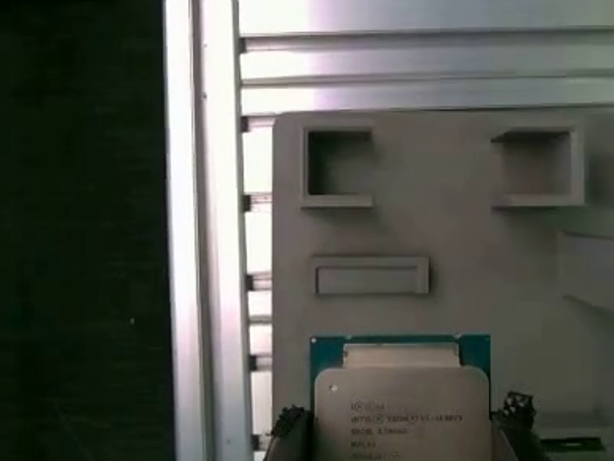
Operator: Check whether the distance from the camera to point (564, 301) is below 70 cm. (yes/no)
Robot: Yes
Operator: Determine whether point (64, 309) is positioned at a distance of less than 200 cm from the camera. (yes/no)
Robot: Yes
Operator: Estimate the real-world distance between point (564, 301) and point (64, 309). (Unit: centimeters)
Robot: 104.6 cm
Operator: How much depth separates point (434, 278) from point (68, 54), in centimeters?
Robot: 85.3 cm
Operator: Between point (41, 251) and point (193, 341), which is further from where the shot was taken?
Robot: Point (41, 251)
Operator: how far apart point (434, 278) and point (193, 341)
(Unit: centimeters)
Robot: 12.4 cm
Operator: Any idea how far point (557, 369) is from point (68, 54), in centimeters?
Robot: 109.4 cm
